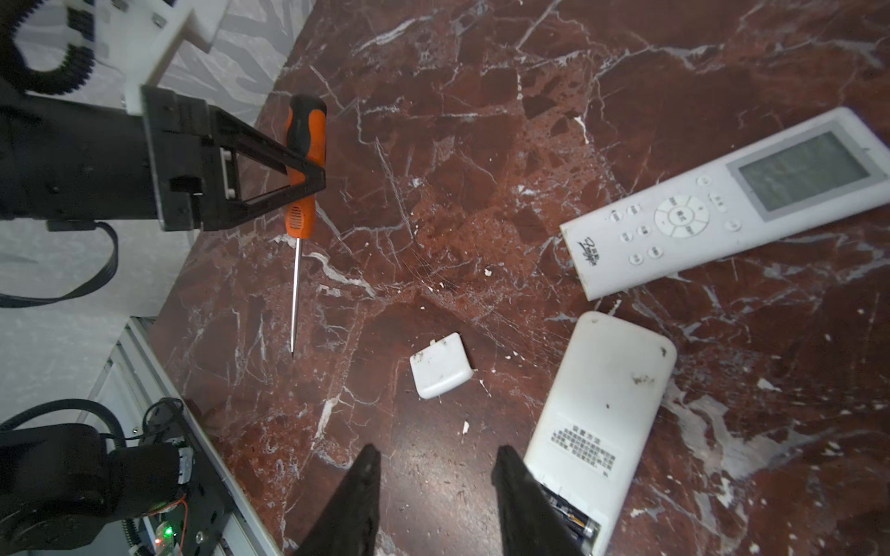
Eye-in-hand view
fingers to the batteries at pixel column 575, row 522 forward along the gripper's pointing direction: 0.039 metres.
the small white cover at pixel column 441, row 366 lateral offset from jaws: 0.008 metres right.
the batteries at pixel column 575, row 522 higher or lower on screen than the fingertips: Lower.
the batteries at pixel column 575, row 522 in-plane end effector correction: 0.083 metres right and 0.109 metres down.
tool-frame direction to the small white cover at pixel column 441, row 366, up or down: Down.
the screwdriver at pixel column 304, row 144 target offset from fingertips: 0.093 metres left, 0.067 metres up and 0.190 metres forward.
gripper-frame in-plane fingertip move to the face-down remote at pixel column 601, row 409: 0.101 metres right and 0.059 metres down.
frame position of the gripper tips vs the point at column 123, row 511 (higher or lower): Higher.
